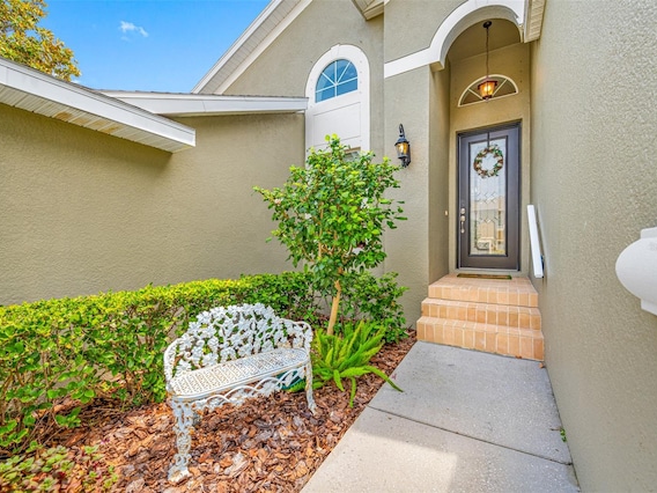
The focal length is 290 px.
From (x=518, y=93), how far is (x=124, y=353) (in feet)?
22.3

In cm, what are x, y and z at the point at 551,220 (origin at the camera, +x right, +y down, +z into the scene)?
(193, -23, 255)

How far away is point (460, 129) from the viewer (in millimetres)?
5604

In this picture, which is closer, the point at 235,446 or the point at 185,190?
the point at 235,446

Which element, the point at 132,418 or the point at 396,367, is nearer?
the point at 132,418

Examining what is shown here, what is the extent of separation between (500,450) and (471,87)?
5.80m

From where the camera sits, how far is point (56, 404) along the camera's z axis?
2354 mm

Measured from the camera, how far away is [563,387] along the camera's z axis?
2176 mm

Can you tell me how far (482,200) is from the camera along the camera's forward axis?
5.51 metres

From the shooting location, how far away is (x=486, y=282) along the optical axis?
15.1 feet

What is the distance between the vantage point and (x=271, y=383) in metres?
2.34

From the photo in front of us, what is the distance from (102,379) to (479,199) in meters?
6.13

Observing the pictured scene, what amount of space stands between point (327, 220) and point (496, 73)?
15.4 feet

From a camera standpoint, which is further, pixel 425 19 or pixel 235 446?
pixel 425 19

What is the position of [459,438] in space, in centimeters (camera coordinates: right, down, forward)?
(98, 143, 218)

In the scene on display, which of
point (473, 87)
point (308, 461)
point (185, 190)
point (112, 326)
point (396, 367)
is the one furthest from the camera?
point (473, 87)

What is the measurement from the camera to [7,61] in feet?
7.91

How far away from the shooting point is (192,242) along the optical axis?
4239 millimetres

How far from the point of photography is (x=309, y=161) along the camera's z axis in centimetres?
335

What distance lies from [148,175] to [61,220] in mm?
1103

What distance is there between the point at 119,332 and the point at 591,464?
3.32 meters

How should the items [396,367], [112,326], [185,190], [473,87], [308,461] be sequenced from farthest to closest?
[473,87] > [185,190] > [396,367] > [112,326] > [308,461]

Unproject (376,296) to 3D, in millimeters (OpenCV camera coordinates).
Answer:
(661, 697, 4004)
